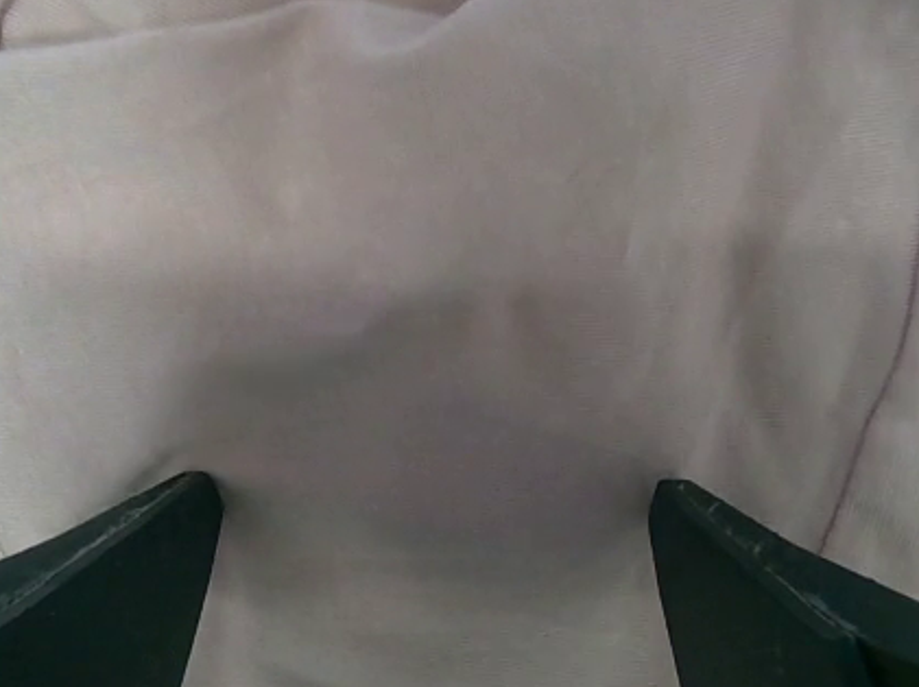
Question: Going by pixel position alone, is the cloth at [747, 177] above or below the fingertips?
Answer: above

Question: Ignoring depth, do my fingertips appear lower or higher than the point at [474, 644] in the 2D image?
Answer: higher

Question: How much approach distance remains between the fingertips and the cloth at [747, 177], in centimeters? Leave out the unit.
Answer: 3.7

